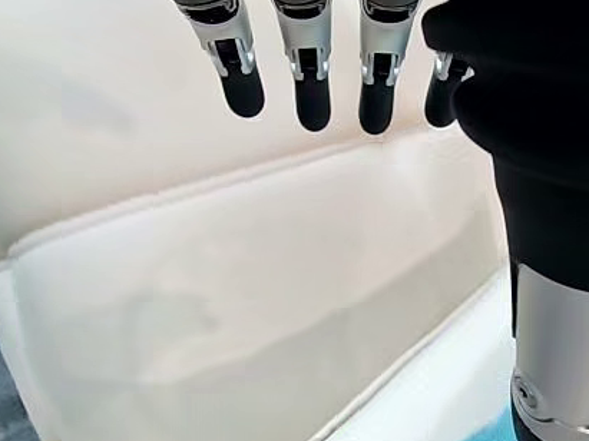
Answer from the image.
[request] So how far away from us is the surface at (383,165) in this picture? Roughly is fine.
[reply] 375mm
[request] What depth does the camera see the surface at (187,0) at? Roughly is fine.
[reply] 118mm
[request] Estimate the camera's range to the surface at (303,368). Roughly is fine.
[reply] 314mm
[request] Please verify whether the lens is less than 100mm from the surface at (146,434).
[reply] no
[request] Say the depth of the surface at (255,418). Roughly is fine.
[reply] 296mm
[request] Please tell me whether the surface at (208,257) or the surface at (536,357) is farther from the camera.
[reply] the surface at (208,257)
[request] How far apart are the surface at (208,257) and the surface at (536,357) in real space, point to point? Roughly is fine.
[reply] 251mm
